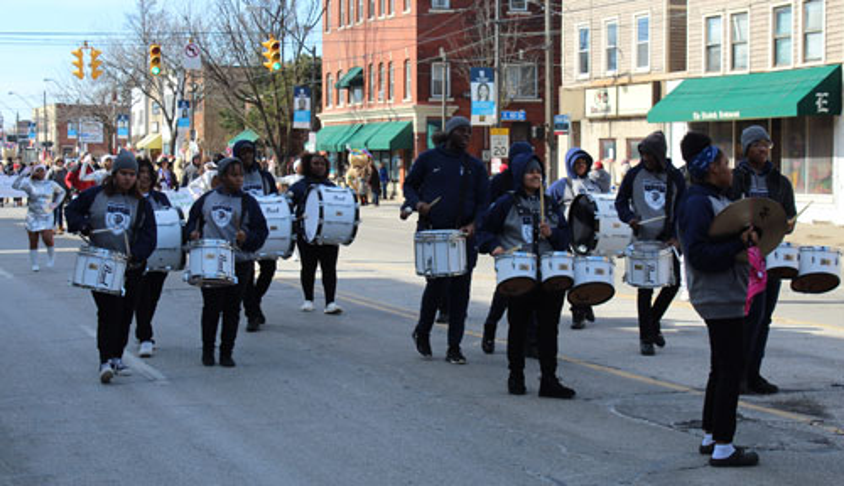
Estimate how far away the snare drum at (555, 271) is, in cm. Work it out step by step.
Edges: (557, 251), (557, 290)
True size ≈ 27.8 cm
Apparent size = 290 − 251 = 39 px
Focal length ≈ 1230 px
Distance from the camera = focal length × true size ÷ apparent size = 1230 × 27.8 ÷ 39 = 876.8 cm
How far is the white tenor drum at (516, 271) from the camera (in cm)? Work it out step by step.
Edges: (515, 251), (515, 296)
True size ≈ 31.6 cm
Apparent size = 296 − 251 = 45 px
Distance from the camera = focal length × true size ÷ apparent size = 1230 × 31.6 ÷ 45 = 863.7 cm
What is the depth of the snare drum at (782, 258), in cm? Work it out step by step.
Edges: (784, 242), (784, 279)
True size ≈ 27.2 cm
Apparent size = 279 − 242 = 37 px
Distance from the camera = focal length × true size ÷ apparent size = 1230 × 27.2 ÷ 37 = 904.2 cm
